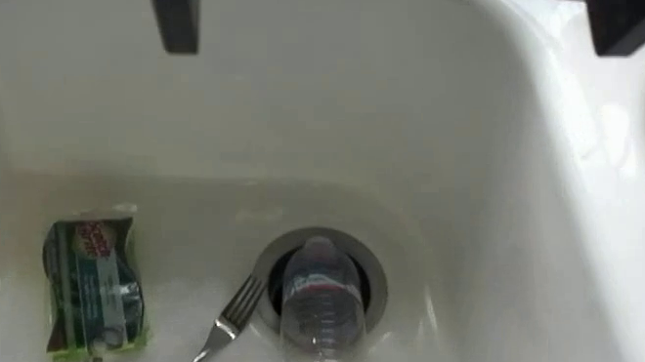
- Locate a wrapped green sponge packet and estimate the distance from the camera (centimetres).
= [95, 290], 39 cm
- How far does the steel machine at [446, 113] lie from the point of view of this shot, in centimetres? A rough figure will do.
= Not visible.
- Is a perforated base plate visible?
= No.
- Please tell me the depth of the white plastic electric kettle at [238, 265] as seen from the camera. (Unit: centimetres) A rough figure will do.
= Can't see any white plastic electric kettle.
